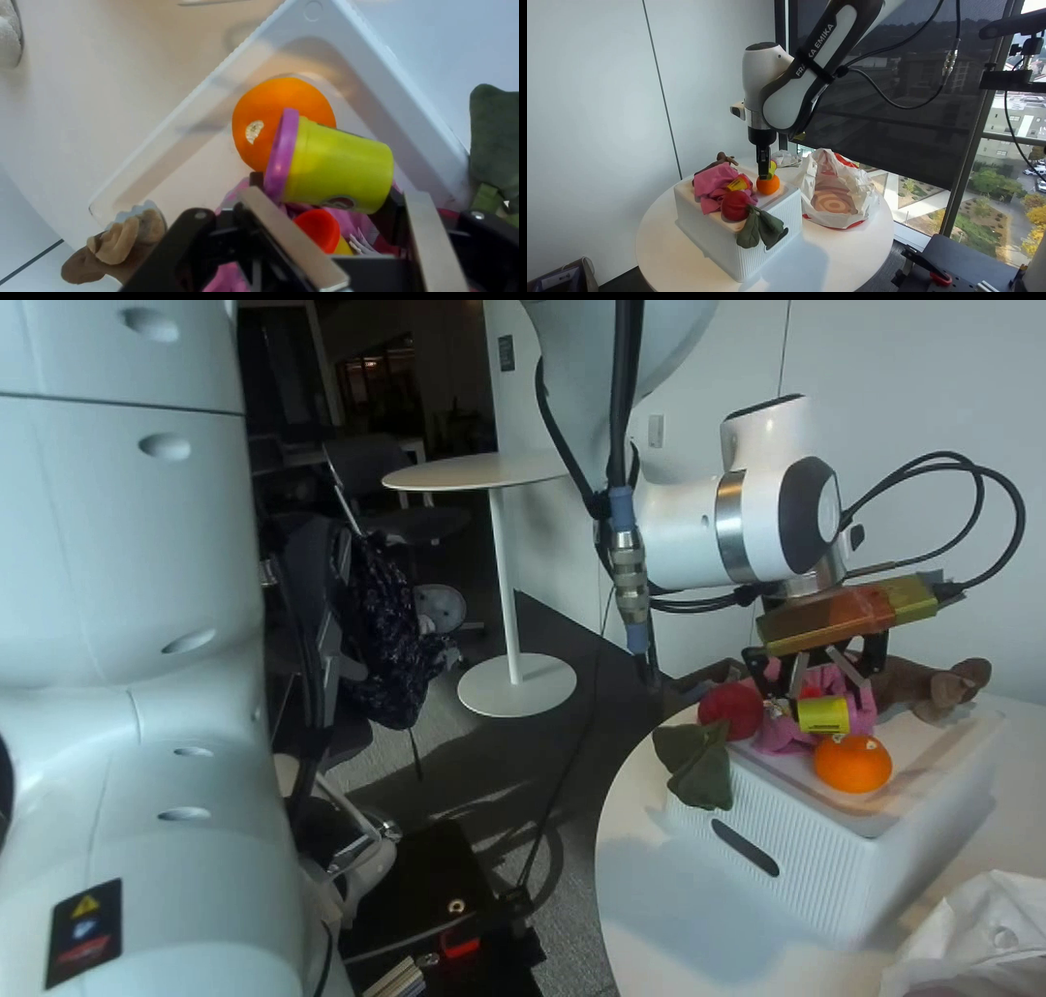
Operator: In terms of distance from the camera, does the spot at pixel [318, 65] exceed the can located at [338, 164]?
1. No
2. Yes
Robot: 2
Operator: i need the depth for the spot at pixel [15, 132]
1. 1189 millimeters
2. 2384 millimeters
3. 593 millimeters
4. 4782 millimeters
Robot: 3
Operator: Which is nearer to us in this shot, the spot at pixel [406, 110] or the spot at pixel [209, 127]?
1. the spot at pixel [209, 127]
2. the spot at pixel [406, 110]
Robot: 2
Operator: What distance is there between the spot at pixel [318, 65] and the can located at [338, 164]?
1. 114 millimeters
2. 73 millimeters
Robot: 1
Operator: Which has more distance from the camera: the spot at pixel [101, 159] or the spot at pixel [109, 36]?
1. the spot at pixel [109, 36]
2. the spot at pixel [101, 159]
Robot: 2
